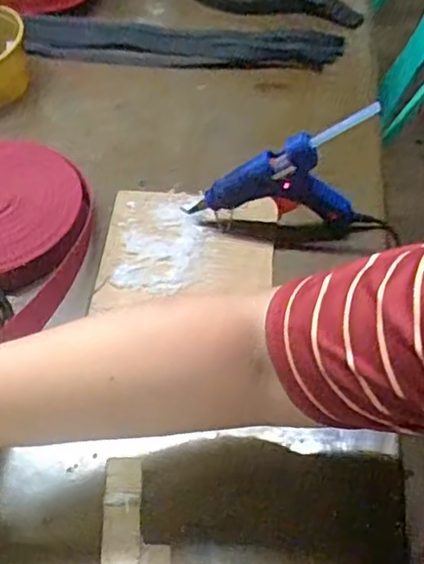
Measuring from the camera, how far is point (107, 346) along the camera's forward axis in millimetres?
339

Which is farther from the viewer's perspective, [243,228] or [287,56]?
[287,56]

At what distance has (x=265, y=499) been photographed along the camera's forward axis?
1.406ft

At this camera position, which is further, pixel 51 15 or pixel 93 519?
pixel 51 15

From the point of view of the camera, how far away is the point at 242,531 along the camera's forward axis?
41.2 cm

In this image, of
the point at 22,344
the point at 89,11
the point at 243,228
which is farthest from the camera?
the point at 89,11

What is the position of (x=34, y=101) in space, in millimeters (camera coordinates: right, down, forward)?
(-210, -206, 728)

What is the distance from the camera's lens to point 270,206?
1.963 feet

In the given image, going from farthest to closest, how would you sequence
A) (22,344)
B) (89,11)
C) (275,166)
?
(89,11)
(275,166)
(22,344)

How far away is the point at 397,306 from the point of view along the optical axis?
11.91 inches

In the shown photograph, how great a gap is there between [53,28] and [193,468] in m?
0.624

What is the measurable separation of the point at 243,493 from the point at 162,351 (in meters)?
0.155

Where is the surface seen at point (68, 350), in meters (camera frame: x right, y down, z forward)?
(-0.083, 0.039, 0.337)

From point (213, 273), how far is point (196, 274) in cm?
1.6

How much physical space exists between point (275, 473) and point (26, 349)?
0.213 m

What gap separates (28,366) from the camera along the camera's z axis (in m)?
0.330

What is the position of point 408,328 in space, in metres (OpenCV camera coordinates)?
(0.090, 0.023, 0.293)

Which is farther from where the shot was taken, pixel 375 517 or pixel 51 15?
pixel 51 15

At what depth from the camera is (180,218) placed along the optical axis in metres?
0.601

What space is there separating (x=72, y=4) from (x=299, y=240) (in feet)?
1.661

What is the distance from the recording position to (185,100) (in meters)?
0.768

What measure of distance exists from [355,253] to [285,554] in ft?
0.973

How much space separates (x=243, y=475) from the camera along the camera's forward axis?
1.440 ft
